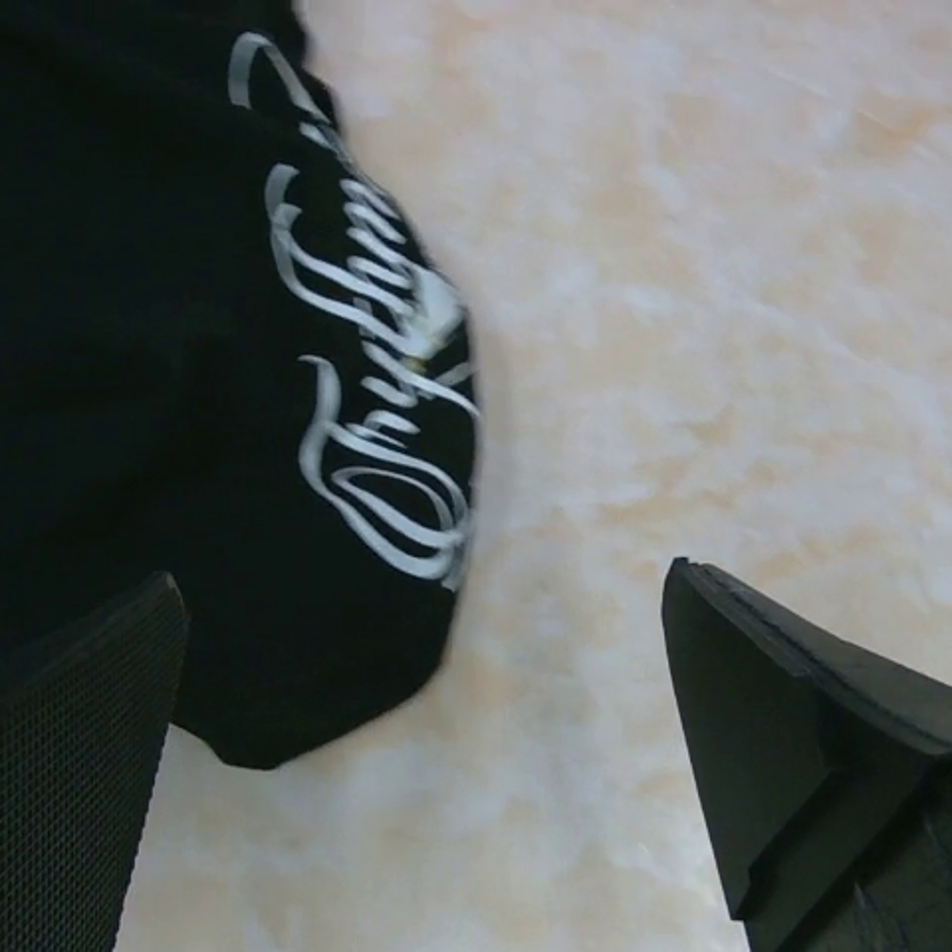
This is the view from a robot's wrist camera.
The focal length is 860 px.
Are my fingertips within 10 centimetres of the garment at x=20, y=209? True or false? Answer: False
